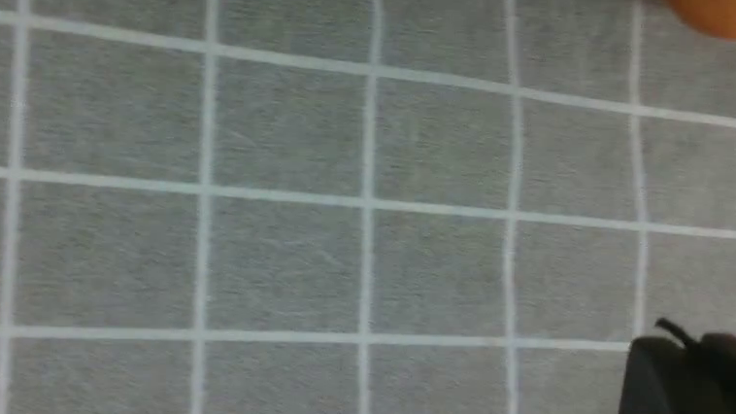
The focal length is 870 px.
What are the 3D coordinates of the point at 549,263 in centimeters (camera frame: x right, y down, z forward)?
(5.8, 1.8, 28.5)

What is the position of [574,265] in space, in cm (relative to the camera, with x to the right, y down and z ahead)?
(6.7, 1.9, 28.9)

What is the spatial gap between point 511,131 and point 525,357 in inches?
2.82

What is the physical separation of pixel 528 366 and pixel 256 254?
0.095 meters

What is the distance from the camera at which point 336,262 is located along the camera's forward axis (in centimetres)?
25.5

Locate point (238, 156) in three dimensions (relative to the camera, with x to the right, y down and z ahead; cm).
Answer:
(-3.7, -1.4, 24.6)

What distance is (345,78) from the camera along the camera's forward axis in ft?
0.859

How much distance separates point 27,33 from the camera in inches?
8.88

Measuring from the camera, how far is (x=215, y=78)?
0.805ft

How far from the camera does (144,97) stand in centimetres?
23.7

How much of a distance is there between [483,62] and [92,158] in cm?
12.6

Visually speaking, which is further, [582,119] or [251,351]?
[582,119]

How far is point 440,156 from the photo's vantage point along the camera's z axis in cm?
27.3

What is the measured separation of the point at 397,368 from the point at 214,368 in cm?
5.5

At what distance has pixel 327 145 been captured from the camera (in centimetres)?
25.7

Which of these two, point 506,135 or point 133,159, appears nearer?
point 133,159

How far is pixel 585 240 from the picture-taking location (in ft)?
0.957

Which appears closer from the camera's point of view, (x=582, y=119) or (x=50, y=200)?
(x=50, y=200)

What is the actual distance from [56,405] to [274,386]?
0.188ft

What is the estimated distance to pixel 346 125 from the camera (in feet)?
0.855

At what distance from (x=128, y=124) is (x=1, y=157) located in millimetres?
33
